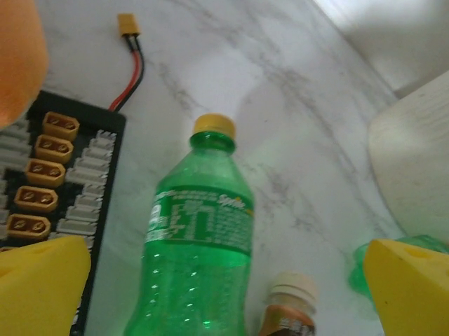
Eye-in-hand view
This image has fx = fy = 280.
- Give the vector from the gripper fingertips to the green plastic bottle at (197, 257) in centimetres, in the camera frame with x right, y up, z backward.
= [-1.3, -1.3, -3.4]
